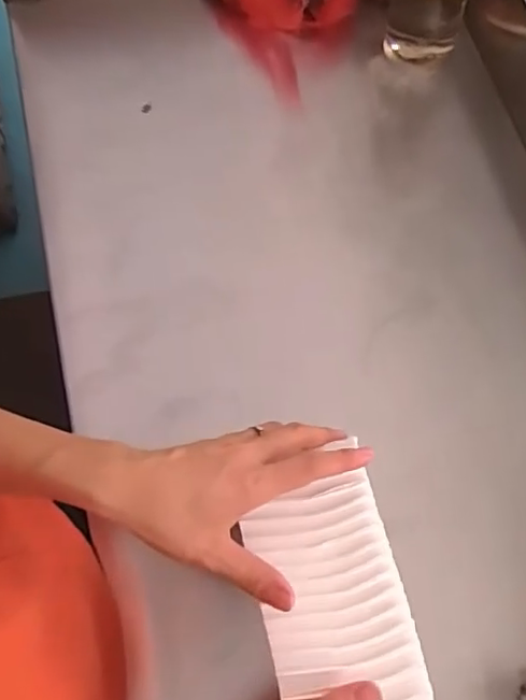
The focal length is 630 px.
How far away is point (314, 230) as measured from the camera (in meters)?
0.639

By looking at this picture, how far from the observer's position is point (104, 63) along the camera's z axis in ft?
2.394

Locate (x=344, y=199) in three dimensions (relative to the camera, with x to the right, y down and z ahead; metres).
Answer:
(0.091, -0.158, 0.653)

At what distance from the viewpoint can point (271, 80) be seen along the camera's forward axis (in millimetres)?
726

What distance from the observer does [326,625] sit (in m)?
0.406

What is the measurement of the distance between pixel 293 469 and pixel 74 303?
29.5 centimetres

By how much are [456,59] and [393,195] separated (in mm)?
186

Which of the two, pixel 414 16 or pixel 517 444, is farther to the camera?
pixel 414 16

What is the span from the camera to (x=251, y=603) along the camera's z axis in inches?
20.06

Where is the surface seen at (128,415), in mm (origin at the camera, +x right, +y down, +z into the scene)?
(-113, 58, 569)

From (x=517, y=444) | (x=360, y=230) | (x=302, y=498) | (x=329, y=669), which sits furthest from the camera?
(x=360, y=230)

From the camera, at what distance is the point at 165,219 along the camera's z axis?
648 mm

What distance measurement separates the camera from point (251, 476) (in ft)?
1.336

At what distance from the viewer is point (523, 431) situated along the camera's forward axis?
1.748 feet

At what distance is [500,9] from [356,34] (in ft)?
0.548

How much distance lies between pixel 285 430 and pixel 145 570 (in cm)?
18.5

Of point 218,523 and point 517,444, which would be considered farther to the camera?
point 517,444

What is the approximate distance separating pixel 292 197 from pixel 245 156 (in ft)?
0.231

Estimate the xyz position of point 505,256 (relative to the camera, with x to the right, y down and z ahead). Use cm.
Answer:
(25.0, -9.5, 61.2)

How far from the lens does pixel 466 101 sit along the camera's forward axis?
678 mm

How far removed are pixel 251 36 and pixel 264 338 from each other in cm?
36.8

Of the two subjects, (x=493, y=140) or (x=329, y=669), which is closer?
(x=329, y=669)

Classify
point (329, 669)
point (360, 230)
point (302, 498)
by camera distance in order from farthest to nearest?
1. point (360, 230)
2. point (302, 498)
3. point (329, 669)
